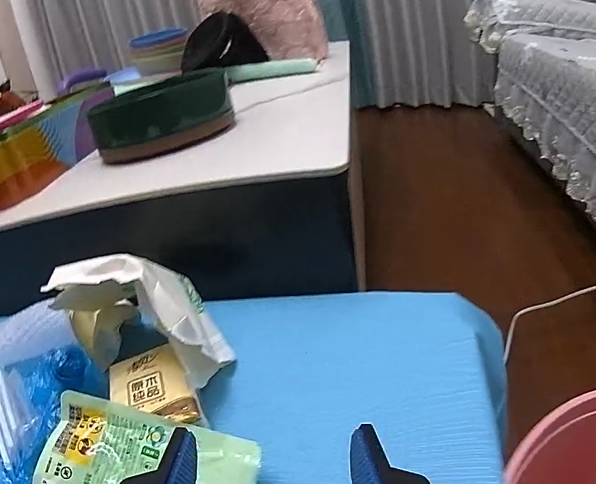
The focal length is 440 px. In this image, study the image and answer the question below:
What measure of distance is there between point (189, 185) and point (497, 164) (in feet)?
4.244

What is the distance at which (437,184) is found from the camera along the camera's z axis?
125.0cm

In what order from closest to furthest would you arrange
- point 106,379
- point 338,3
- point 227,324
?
point 106,379 < point 227,324 < point 338,3

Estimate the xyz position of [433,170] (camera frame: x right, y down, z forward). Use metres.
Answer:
(0.427, -0.239, 1.348)

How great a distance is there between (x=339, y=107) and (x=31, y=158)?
310 mm

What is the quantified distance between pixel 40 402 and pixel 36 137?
0.276 metres

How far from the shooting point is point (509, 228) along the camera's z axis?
39.09 inches

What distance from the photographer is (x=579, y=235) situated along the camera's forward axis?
92.7 cm

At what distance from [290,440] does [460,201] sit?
103.9 cm

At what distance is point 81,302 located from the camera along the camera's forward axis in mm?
268

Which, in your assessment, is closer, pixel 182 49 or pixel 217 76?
pixel 217 76

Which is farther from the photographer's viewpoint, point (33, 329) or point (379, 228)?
point (379, 228)

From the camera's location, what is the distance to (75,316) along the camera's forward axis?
27.7 cm

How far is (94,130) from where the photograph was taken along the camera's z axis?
38.4cm

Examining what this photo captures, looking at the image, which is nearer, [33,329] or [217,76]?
[33,329]

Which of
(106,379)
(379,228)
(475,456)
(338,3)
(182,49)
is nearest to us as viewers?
(475,456)

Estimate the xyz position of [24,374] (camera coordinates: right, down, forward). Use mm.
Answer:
(-200, 89, 265)

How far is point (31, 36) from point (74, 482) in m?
2.197

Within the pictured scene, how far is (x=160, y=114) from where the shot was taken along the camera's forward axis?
36.1cm

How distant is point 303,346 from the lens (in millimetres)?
285

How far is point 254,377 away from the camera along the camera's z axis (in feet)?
0.872

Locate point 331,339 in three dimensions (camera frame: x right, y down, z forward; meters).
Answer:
(0.023, 0.064, 0.286)

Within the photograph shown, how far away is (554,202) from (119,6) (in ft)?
6.802
